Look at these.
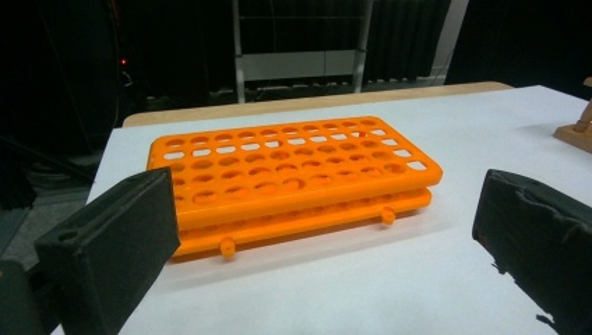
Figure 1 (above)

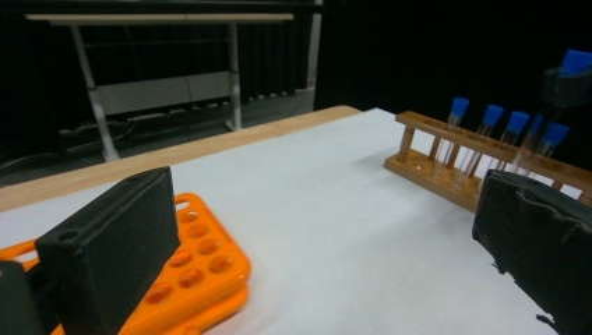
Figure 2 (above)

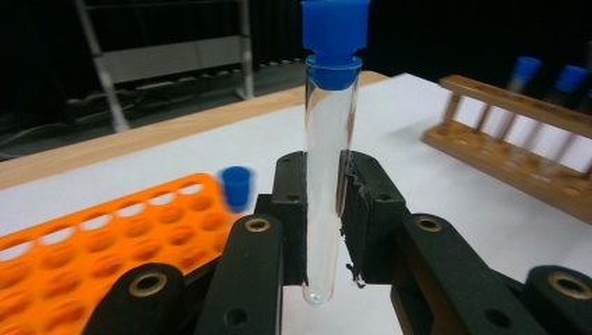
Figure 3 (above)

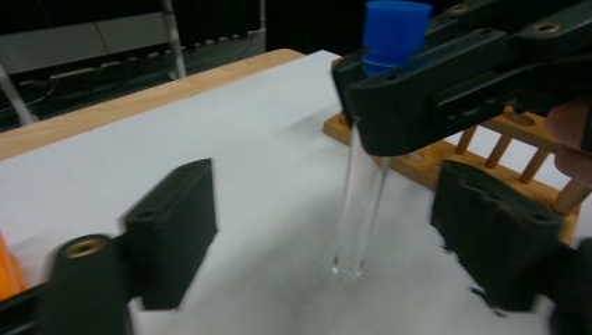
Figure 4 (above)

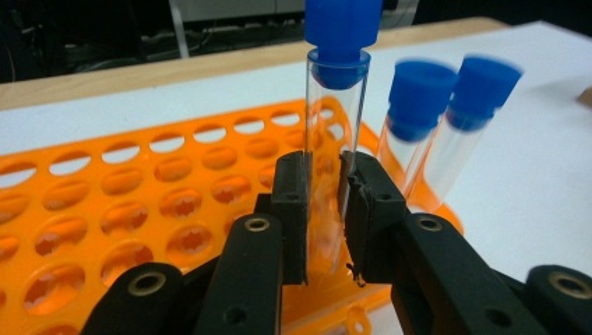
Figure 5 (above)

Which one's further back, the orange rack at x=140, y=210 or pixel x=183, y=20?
pixel x=183, y=20
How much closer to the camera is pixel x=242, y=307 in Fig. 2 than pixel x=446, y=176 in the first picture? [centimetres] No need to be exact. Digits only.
9
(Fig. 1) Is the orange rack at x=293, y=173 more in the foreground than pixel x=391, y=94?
yes
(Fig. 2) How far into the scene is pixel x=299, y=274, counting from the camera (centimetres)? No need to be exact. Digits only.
28
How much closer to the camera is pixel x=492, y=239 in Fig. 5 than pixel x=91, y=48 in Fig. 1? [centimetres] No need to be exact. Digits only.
98
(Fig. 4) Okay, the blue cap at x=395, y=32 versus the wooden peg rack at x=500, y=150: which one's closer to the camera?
blue cap
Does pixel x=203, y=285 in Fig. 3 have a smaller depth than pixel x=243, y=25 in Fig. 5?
yes
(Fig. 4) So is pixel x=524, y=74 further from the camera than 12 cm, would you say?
no
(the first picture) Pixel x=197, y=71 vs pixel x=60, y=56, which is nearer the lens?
pixel x=60, y=56
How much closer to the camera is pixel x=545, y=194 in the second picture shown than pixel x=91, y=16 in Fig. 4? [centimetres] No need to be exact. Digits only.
154
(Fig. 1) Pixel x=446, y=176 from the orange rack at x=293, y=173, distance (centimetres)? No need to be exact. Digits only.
19
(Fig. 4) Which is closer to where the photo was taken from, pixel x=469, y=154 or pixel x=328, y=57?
pixel x=469, y=154
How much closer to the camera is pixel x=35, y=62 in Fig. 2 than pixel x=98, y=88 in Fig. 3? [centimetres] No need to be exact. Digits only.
62
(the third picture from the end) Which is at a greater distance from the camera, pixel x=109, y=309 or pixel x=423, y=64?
pixel x=423, y=64
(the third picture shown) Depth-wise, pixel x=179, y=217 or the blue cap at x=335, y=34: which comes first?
blue cap at x=335, y=34
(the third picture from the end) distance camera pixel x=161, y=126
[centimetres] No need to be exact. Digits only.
45
